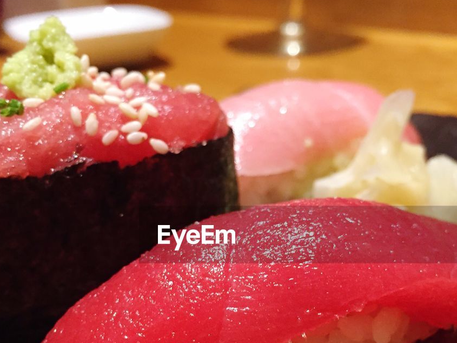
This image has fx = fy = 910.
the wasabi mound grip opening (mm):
11
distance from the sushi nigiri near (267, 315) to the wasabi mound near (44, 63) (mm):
50
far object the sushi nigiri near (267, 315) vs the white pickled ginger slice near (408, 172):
white pickled ginger slice
